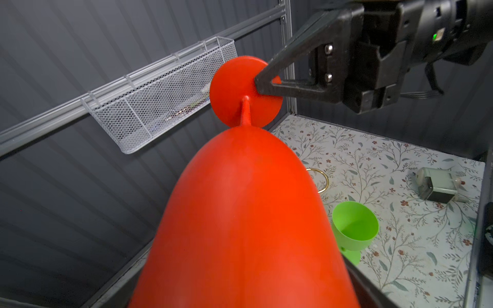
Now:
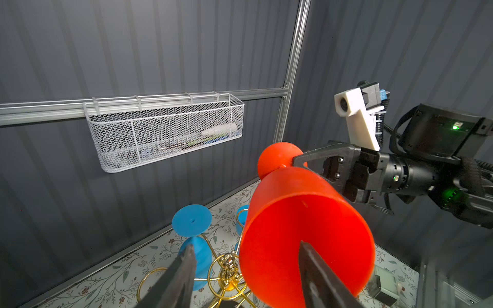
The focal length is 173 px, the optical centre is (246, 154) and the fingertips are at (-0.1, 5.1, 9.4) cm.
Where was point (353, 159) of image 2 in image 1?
[351, 39]
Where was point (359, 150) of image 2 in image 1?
[361, 11]
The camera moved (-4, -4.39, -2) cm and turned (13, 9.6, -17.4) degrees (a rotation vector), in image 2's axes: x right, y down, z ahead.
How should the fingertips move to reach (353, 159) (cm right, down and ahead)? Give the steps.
Same point in image 1: (351, 39)
Lens distortion: small, but non-square pixels can throw off triangulation
Depth by eye ≈ 23.9 cm
Right of the camera = (x - centre x) · depth / focal length = (353 - 246) · 23.9 / 173 = 14.8 cm
Down from the camera = (y - centre y) · depth / focal length = (159 - 154) · 23.9 / 173 = 0.7 cm
Offset = (right, down, depth) - fingertips = (14.8, 0.7, 23.9) - (-0.1, 5.1, 9.4) = (14.9, -4.4, 14.5) cm
Would the fingertips close on that exact spot? no
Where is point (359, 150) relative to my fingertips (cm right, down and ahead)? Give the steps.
Same point in image 1: (361, 11)
Lens distortion: small, but non-square pixels can throw off triangulation
Depth by eye ≈ 23.6 cm
Right of the camera = (x - centre x) · depth / focal length = (359 - 246) · 23.6 / 173 = 15.4 cm
Down from the camera = (y - centre y) · depth / focal length = (150 - 154) · 23.6 / 173 = -0.5 cm
Offset = (right, down, depth) - fingertips = (15.4, -0.5, 23.6) - (-0.1, 5.1, 9.4) = (15.5, -5.6, 14.2) cm
Would the fingertips close on that exact spot? no
